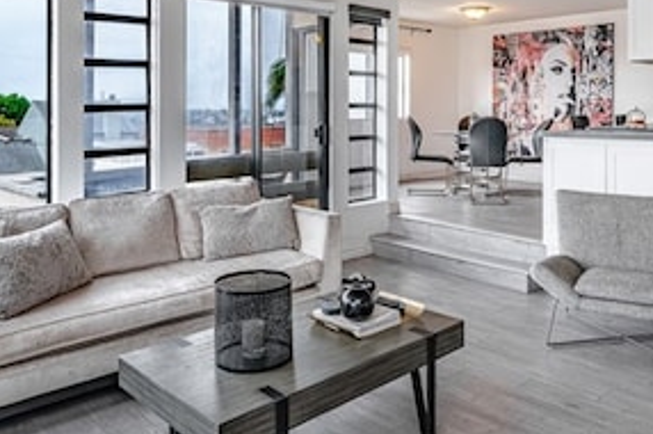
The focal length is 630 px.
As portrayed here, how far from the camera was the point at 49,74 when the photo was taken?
3996mm

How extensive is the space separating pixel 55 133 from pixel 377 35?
314 centimetres

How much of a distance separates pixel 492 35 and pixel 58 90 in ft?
21.3

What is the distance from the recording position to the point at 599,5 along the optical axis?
22.6ft

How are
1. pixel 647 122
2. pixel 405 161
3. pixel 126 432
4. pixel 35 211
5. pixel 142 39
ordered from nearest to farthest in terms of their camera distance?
pixel 126 432 → pixel 35 211 → pixel 142 39 → pixel 647 122 → pixel 405 161

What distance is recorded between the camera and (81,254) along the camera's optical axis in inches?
137

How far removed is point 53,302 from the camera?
10.3 feet

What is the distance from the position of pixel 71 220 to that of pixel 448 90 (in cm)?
670

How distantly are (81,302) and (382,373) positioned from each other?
1.51 meters

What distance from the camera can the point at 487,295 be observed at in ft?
15.5

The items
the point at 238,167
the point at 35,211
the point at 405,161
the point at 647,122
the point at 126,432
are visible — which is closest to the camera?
the point at 126,432

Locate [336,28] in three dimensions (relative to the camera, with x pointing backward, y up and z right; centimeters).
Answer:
(-544, 170, 10)

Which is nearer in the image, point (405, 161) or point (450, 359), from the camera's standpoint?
point (450, 359)

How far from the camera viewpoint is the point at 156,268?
3726mm

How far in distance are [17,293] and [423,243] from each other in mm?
3629

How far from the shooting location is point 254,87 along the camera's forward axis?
516 centimetres

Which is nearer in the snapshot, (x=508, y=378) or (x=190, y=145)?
(x=508, y=378)

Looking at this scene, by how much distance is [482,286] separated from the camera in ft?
16.3

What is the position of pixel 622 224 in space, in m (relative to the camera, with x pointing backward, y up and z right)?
(-3.86, -0.03, 1.84)

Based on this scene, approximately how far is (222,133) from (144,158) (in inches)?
28.8

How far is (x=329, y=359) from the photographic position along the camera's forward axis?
8.24ft

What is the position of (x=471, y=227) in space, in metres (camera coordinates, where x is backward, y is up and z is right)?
(-5.66, -0.06, 1.32)

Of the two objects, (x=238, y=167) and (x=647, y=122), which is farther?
(x=647, y=122)
